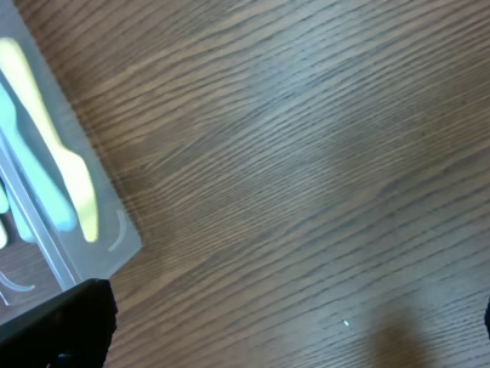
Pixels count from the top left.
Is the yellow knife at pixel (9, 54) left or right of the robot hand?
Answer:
left
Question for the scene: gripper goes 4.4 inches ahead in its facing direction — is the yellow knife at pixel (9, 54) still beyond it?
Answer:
yes
